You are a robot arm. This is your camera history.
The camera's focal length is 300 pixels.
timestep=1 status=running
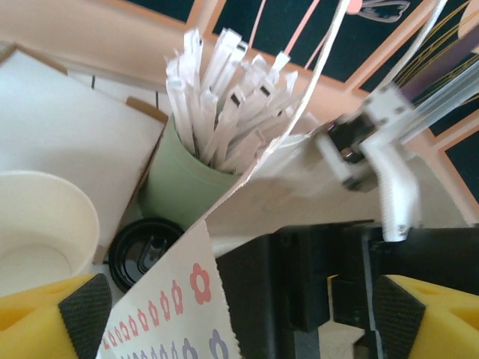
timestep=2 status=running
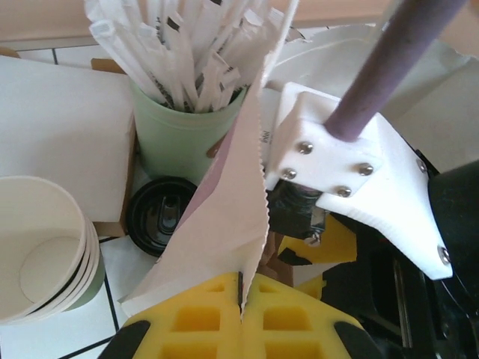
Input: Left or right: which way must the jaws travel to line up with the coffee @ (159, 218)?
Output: left
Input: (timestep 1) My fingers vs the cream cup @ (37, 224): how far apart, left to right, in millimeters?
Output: left by 162
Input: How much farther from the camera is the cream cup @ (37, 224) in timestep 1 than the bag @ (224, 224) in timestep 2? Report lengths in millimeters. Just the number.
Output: 137
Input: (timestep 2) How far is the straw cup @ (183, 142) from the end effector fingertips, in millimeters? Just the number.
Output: 210
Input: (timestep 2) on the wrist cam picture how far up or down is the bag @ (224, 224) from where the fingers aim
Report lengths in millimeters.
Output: up by 16
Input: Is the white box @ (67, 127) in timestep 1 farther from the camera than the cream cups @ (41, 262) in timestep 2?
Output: yes
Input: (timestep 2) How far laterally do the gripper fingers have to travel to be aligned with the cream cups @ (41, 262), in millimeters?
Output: left by 179
